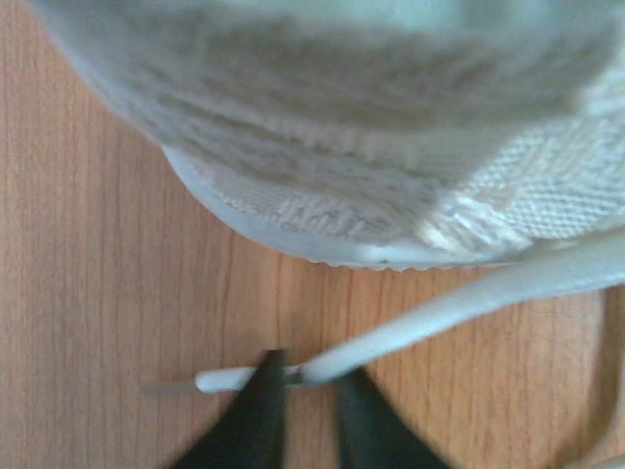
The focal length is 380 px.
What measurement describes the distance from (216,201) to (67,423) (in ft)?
0.299

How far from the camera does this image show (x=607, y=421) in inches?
3.47

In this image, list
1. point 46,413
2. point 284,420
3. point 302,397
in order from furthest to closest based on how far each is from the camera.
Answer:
point 46,413, point 302,397, point 284,420

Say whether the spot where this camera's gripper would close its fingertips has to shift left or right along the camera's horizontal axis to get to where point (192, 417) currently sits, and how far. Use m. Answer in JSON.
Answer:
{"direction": "left", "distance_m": 0.035}

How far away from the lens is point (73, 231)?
0.402 feet

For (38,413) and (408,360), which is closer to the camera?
(408,360)

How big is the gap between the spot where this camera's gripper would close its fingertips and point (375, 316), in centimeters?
2.2

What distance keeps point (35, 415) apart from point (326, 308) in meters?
0.108

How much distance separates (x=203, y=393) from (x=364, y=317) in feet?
0.176

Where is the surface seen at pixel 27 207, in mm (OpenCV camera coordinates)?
(-94, -10, 127)

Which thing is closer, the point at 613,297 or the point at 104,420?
the point at 613,297

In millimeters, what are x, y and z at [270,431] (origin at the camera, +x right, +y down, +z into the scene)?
(-6, 31, 61)

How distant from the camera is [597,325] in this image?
0.289 feet

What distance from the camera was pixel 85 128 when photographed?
0.396 ft

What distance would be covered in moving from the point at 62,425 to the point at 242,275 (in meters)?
0.083

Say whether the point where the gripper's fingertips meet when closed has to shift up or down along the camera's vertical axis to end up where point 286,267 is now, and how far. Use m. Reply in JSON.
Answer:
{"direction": "up", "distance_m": 0.026}

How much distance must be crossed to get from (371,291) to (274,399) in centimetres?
4.2

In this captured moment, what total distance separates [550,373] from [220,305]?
3.43 inches

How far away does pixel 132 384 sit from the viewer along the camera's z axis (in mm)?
118

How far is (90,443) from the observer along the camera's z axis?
0.123 metres

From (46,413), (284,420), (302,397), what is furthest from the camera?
(46,413)

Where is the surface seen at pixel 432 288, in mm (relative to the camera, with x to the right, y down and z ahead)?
(31, 13, 97)

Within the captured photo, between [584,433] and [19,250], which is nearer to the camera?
[584,433]

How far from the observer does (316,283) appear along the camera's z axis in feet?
0.341

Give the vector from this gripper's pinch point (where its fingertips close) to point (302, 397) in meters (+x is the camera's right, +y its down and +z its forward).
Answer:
(-0.003, 0.010, 0.010)

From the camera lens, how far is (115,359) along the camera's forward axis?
12.0 cm

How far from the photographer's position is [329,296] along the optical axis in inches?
4.06
